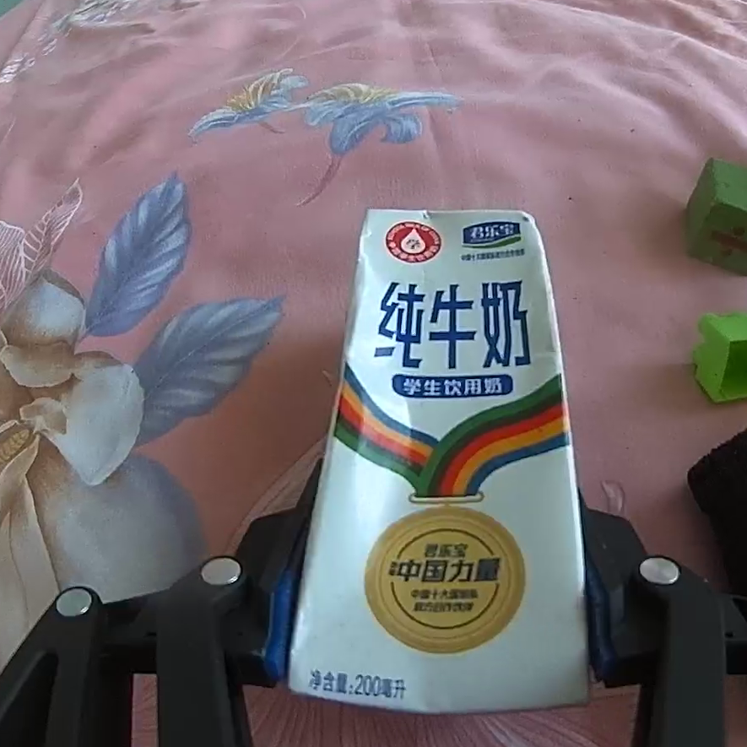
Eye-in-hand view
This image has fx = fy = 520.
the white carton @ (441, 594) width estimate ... 4.6 cm.
